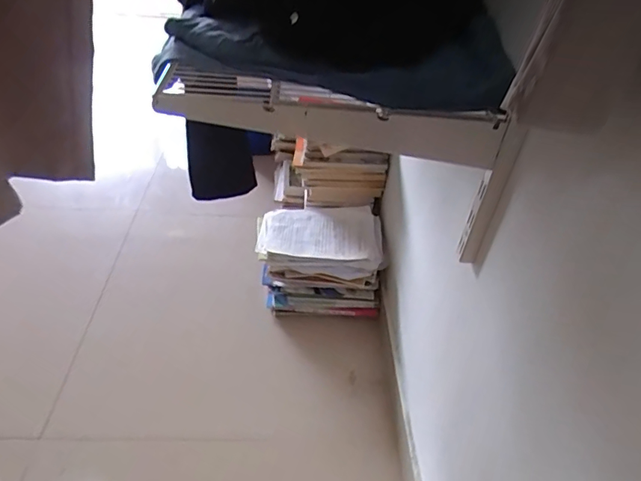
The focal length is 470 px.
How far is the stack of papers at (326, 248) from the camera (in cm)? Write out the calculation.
Opposite edges: (255, 249), (382, 246)
Real span ≈ 36.3 cm
Span in the image = √((382 − 255)² + (249 − 246)²) = 127 px
Depth = focal length × real span / span in the image = 470 × 36.3 / 127 = 134.3 cm
